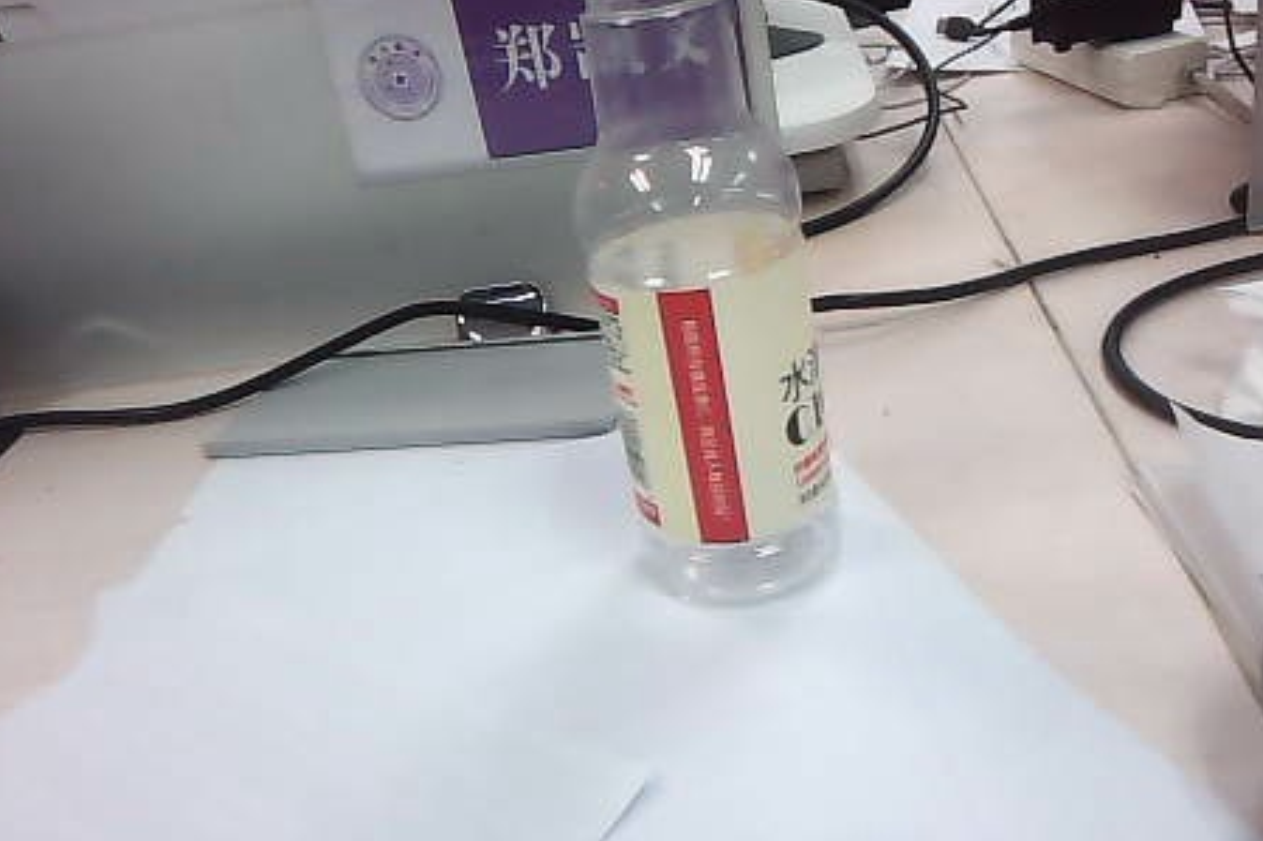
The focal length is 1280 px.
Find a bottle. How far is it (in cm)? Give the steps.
Pixel: (696, 271)
Edge pixels: (586, 262), (801, 231)
Apparent size = √((801 − 586)² + (262 − 231)²) = 217 px
True size ≈ 6.1 cm
Distance from the camera = focal length × true size / apparent size = 1280 × 6.1 / 217 = 36.0 cm
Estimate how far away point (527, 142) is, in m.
0.564
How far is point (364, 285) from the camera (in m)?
0.610
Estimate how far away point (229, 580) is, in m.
0.455
